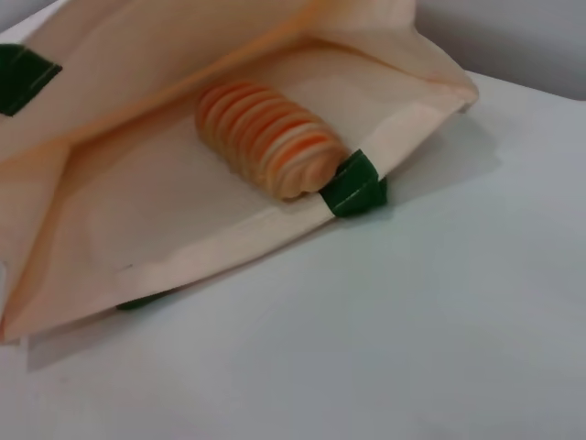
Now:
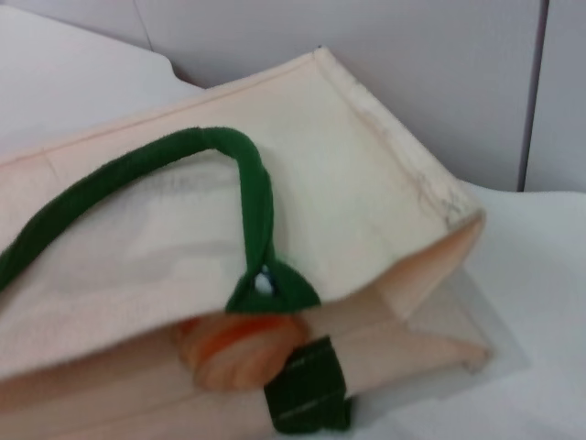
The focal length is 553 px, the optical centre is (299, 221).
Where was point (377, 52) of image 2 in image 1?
out of view
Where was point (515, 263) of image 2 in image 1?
out of view
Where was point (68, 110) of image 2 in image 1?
hidden
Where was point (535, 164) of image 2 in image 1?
out of view
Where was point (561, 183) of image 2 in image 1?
out of view
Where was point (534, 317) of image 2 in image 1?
out of view
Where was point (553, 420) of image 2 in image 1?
out of view
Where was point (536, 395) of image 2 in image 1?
out of view
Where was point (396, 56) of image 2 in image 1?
out of view
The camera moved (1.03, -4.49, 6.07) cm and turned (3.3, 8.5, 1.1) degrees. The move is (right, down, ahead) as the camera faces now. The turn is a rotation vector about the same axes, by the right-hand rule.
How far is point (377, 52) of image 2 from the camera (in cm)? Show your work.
Same point in image 1: out of view, so can't triangulate
Depth ≈ 38.1 cm
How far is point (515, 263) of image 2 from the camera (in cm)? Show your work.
Same point in image 1: out of view, so can't triangulate
Depth ≈ 29.0 cm
